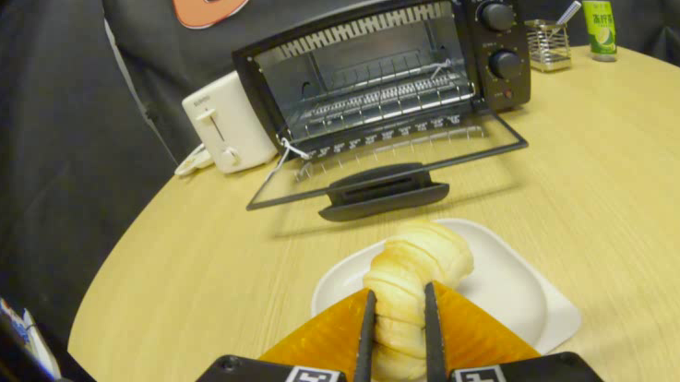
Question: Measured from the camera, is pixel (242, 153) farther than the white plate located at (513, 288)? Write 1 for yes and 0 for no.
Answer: 1

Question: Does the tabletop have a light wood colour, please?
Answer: Yes, it does.

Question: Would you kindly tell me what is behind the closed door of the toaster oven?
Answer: The door is actually open.

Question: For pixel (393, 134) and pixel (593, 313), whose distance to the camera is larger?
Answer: pixel (393, 134)

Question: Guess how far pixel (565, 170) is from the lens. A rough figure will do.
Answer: about 8 in

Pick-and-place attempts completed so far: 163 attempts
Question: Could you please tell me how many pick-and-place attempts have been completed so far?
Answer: So far, 163 attempts have been completed.

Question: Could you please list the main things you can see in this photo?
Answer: I can see a toaster oven, a white toaster, a bread roll, a white plate, a gripper, a small metal basket and a green bottle on a table.

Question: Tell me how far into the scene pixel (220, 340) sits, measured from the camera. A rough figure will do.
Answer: about 7 in

